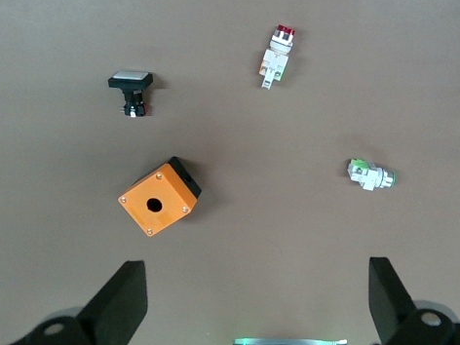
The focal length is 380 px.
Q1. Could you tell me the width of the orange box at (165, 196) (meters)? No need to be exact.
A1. approximately 0.10 m

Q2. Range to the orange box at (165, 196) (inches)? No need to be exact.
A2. approximately 20 in

